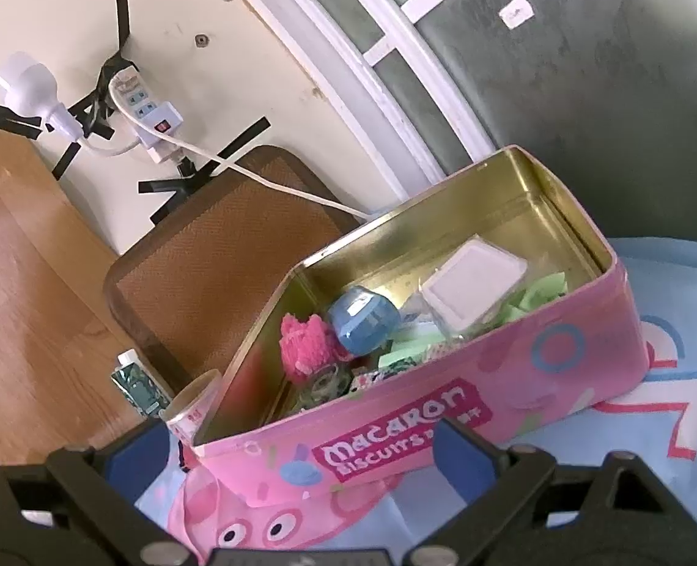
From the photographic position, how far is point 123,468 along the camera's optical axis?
91 mm

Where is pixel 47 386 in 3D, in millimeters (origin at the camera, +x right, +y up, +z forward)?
(-485, -164, 609)

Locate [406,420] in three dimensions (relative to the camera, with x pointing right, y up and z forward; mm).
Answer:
(33, -74, 239)

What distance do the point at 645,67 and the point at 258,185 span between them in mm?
539

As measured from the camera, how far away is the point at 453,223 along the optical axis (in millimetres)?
502

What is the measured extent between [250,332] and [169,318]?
0.265 metres

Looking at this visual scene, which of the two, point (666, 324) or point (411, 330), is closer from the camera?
point (666, 324)

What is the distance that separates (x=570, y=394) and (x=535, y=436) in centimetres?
3.1

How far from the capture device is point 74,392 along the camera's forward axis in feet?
2.054

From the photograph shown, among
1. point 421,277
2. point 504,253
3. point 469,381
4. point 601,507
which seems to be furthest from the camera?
point 421,277

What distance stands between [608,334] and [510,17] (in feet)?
0.919

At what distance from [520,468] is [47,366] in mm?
740

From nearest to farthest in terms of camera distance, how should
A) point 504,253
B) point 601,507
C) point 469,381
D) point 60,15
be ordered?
point 601,507 → point 469,381 → point 504,253 → point 60,15

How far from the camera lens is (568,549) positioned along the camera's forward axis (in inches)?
2.09

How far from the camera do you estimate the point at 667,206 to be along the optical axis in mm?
307

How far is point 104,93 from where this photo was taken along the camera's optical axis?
1.866 ft

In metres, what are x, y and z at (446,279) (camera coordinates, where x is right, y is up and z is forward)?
(0.080, 0.003, 0.365)

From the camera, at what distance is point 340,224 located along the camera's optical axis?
2.314 ft

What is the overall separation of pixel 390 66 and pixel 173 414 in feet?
1.760

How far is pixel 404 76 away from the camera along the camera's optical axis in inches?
23.31

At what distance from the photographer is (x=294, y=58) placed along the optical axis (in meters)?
0.686

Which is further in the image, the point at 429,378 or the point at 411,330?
the point at 411,330

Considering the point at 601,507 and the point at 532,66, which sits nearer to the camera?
the point at 601,507
